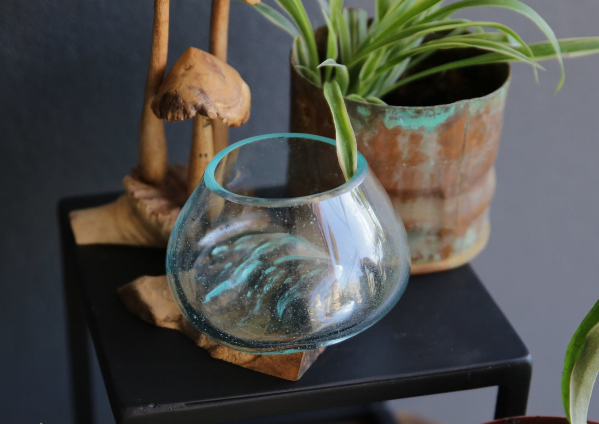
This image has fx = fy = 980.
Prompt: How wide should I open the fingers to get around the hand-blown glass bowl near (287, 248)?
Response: 0.149 m

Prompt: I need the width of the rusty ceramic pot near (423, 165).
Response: 0.173 m

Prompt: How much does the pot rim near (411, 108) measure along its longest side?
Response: 0.147 m

